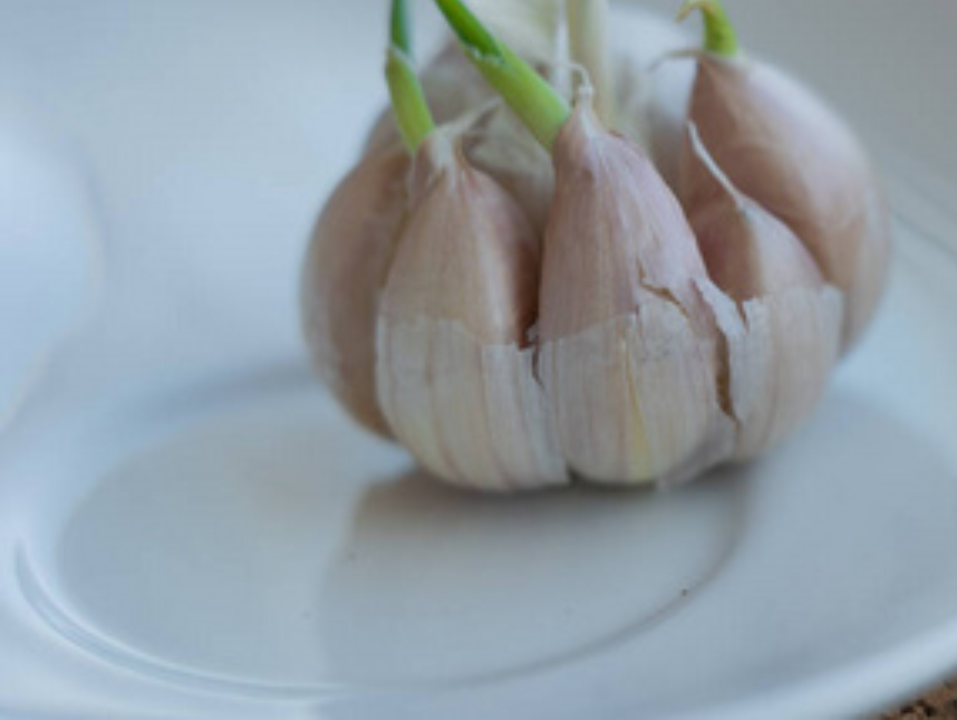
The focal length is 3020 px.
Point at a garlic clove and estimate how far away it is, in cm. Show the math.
Position in the image: (627, 316)
Edge pixels: (587, 95), (657, 477)
Size in pixels = √((657 − 587)² + (477 − 95)²) = 388 px
Physical size ≈ 3.2 cm
Distance = focal length × physical size ÷ size in pixels = 3020 × 3.2 ÷ 388 = 24.9 cm
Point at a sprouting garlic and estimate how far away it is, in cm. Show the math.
Position in the image: (590, 242)
Edge pixels: (309, 256), (885, 229)
Size in pixels = √((885 − 309)² + (256 − 229)²) = 577 px
Physical size ≈ 4.9 cm
Distance = focal length × physical size ÷ size in pixels = 3020 × 4.9 ÷ 577 = 25.6 cm
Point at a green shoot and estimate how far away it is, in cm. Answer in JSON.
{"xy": [503, 68], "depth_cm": 24.9}
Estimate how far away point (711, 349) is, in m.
0.253
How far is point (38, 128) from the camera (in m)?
0.314
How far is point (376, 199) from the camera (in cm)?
25.9
